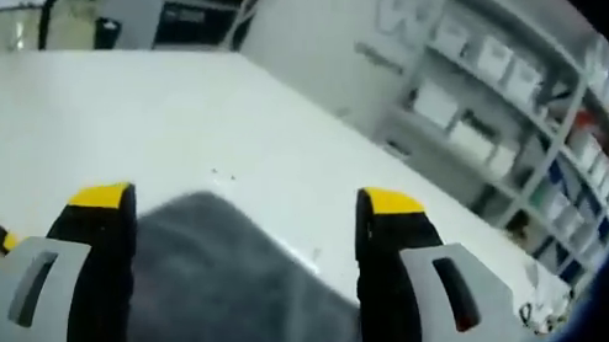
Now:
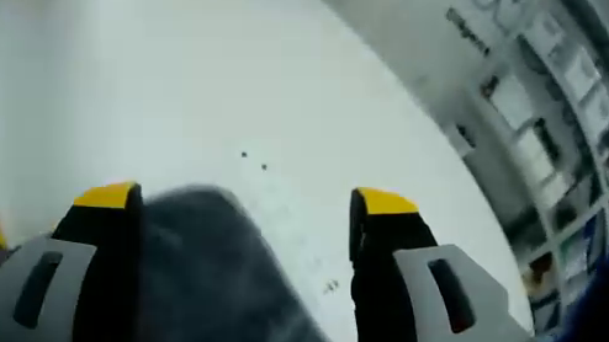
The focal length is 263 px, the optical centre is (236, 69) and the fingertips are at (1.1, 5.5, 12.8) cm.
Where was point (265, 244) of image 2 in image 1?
[260, 227]
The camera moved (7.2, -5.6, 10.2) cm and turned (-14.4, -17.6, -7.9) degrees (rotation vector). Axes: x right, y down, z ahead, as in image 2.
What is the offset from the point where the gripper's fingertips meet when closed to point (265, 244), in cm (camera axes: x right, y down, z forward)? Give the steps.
In image 1: (260, 227)
Lens distortion: too large to triangulate
Depth by eye ≈ 25.5 cm
Right of the camera ≈ 3.3 cm
Down from the camera ≈ 20.3 cm
Offset = (right, down, depth) - fingertips = (3.3, 20.3, 25.5) - (1.1, 5.5, 12.8) = (2.2, 14.8, 12.7) cm
Between the fingers? no
